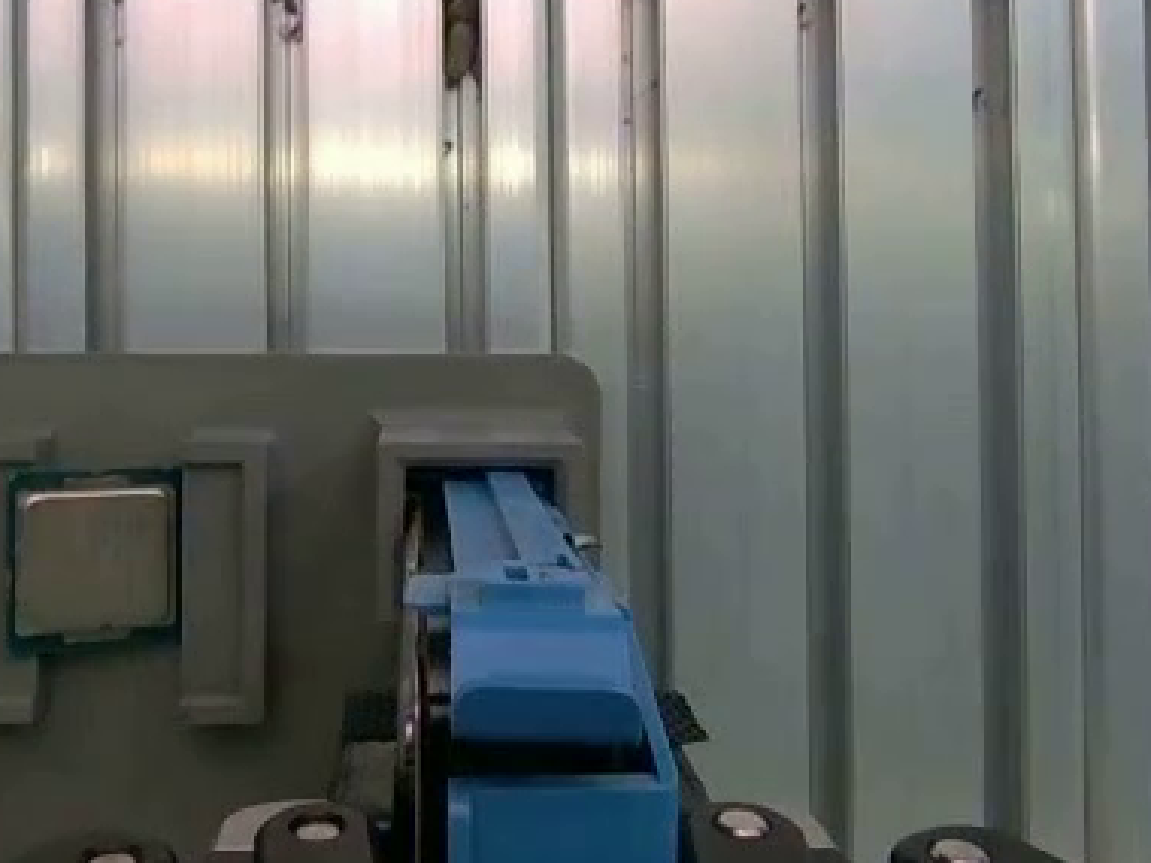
In image terms, the vertical direction the holder at pixel x=322, y=407 must move to reach the square silver chip is down.
from the camera's view, the square silver chip is, relative to the holder at pixel x=322, y=407, on the left.
